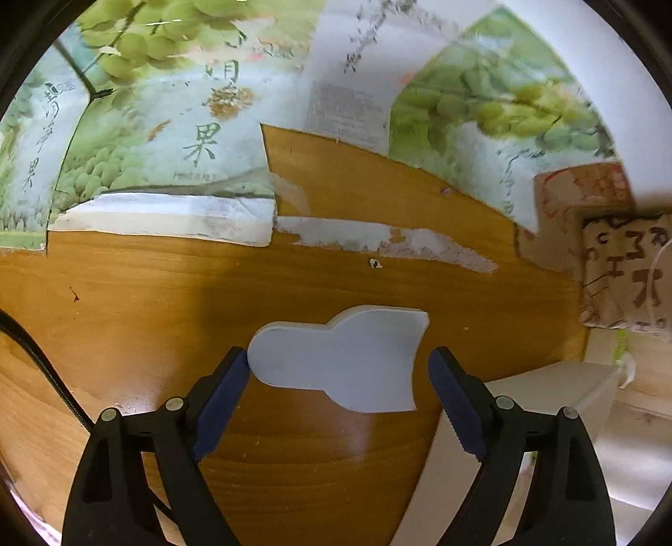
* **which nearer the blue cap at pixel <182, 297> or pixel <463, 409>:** not in this picture
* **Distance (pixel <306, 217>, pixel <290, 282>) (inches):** 1.3
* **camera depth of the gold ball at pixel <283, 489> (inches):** not in view
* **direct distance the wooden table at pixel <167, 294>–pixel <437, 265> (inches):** 6.1
